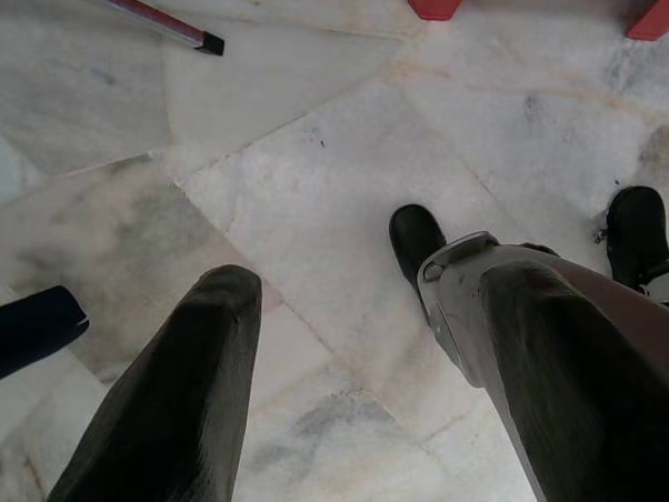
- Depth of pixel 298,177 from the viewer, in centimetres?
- It's roughly 63.8 cm from the lens.
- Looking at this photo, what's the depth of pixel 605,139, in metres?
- I'd say 0.610 m.
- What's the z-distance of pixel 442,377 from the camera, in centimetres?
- It's about 65.6 cm away.
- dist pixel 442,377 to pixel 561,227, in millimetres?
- About 270 mm, straight-line.
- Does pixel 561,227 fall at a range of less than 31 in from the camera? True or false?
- True
